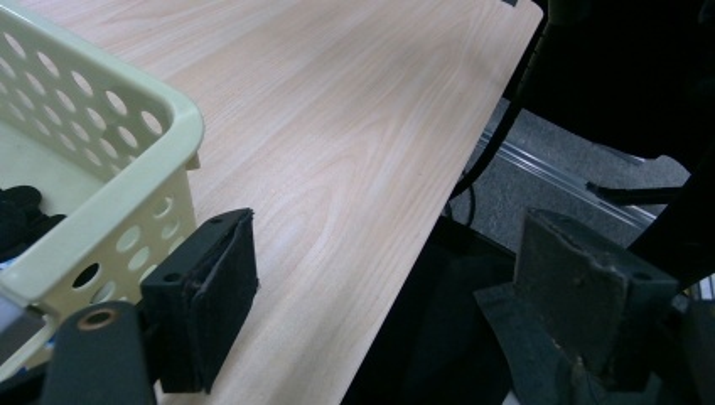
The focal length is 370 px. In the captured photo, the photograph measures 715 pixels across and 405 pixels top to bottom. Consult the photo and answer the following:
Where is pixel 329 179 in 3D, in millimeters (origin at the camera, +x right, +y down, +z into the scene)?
(-16, -13, 213)

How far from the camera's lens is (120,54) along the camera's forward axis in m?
0.234

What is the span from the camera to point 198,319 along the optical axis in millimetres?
66

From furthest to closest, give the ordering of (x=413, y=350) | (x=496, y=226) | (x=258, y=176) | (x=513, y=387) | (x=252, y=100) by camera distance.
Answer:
1. (x=496, y=226)
2. (x=413, y=350)
3. (x=513, y=387)
4. (x=252, y=100)
5. (x=258, y=176)

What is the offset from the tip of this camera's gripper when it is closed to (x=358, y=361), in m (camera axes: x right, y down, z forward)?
(-0.009, 0.062, 0.046)

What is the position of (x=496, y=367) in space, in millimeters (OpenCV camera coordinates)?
(103, 122, 270)

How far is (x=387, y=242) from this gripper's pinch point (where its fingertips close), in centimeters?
8.5

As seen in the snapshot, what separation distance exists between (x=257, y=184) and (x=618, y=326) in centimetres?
17.2

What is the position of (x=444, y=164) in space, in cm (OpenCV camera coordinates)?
(5.7, -2.5, 24.0)

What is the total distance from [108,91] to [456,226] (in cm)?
38.9

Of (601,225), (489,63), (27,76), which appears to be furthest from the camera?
(601,225)

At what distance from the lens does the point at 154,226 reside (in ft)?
0.406

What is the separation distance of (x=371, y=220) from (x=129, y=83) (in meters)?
0.128

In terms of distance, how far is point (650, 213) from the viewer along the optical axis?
1.280 m

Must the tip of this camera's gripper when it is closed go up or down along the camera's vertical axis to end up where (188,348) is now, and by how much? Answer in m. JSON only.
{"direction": "down", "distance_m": 0.018}

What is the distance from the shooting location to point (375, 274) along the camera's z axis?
185 mm

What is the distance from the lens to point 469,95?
290mm

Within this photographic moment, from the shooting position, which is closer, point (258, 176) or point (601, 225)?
point (258, 176)

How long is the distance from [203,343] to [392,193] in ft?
0.527

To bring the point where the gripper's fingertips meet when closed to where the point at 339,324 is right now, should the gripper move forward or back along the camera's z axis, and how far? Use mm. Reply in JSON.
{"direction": "forward", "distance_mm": 53}

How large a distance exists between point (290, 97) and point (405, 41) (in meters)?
0.132

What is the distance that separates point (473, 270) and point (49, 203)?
29.9 cm

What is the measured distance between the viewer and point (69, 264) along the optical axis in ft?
0.256

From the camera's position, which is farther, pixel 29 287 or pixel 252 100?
pixel 252 100

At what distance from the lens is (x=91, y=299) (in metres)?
0.114

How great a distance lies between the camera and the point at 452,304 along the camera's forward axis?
0.989ft

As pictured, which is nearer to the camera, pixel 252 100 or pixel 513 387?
pixel 252 100
